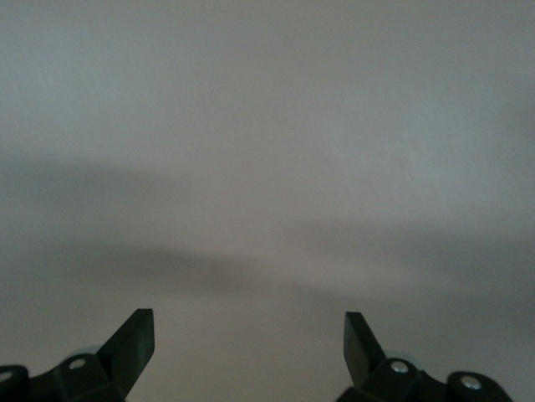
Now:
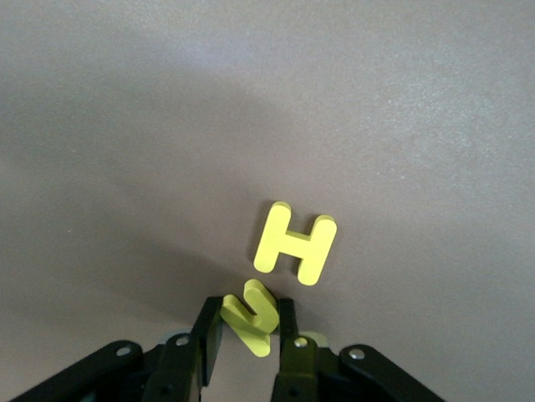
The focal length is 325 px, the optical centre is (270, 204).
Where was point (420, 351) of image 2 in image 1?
out of view
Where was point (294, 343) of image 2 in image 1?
on the gripper
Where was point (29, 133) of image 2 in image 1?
[242, 387]
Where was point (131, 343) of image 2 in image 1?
on the gripper
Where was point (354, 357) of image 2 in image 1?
on the gripper
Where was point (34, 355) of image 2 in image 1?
out of view
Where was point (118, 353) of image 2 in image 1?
on the gripper
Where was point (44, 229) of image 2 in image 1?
out of view
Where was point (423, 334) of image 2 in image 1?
out of view
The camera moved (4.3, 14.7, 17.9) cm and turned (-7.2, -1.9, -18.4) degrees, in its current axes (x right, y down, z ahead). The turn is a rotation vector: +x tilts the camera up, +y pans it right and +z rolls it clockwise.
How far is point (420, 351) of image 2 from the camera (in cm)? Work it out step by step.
In image 1: out of view, so can't triangulate
Depth by eye ≈ 16.0 cm
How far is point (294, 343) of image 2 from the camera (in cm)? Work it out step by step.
In image 1: it moves with the camera, so can't triangulate
Depth by eye ≈ 11.7 cm
